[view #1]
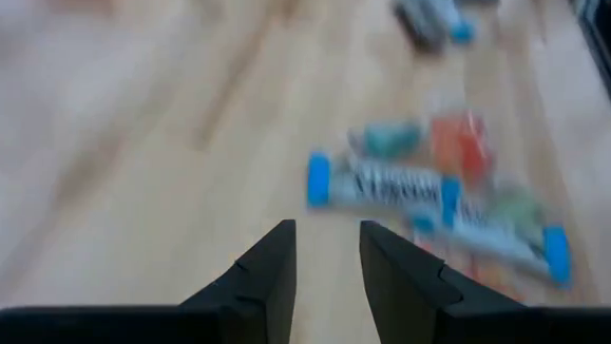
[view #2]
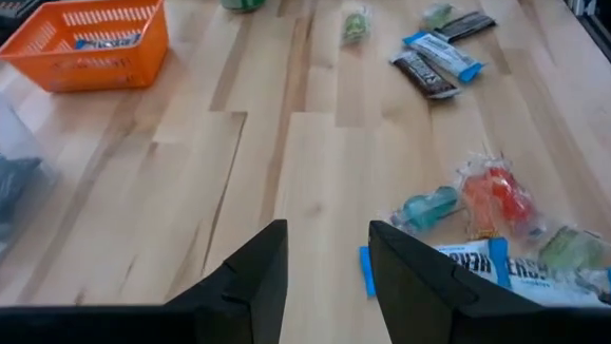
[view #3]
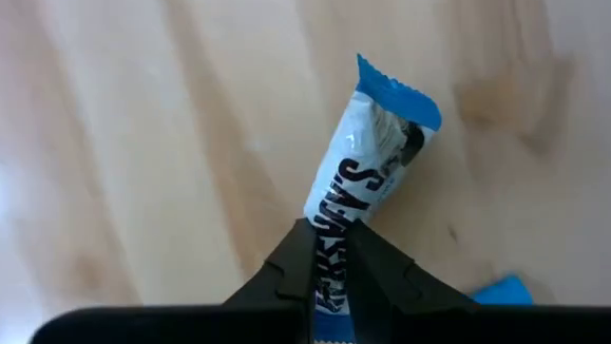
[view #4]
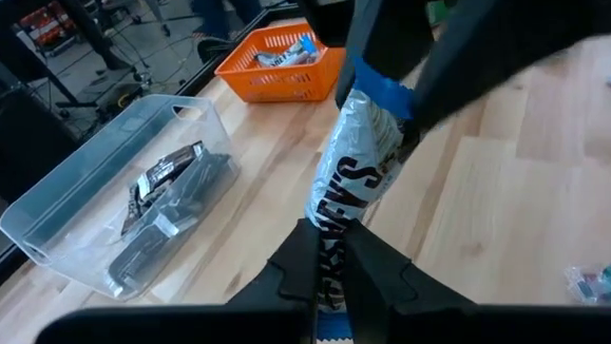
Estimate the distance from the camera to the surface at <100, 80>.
327.9 cm.
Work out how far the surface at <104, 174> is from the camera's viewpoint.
44.4 cm.
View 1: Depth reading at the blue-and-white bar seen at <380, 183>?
20.3 cm.
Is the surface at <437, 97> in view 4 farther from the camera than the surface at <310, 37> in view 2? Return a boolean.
False
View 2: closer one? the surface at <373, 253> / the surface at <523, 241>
The surface at <373, 253>.
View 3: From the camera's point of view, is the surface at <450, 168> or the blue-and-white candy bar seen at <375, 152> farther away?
The surface at <450, 168>.
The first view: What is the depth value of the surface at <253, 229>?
19.4 cm.
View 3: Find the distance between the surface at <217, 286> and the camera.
13.0 cm.
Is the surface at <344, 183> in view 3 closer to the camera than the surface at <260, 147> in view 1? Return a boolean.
True
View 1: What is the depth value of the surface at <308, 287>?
18.0 cm.
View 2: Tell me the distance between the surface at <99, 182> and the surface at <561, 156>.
39.5 cm.
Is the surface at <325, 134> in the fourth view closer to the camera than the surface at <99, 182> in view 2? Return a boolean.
False
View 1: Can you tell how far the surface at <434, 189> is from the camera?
20.5 cm.
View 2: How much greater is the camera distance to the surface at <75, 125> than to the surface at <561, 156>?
6.6 cm.
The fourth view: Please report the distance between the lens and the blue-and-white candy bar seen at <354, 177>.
9.1 cm.
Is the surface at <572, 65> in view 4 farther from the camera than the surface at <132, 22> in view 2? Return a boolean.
False
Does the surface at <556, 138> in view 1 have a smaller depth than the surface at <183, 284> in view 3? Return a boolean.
False
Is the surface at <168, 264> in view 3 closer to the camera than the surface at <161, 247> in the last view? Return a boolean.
True
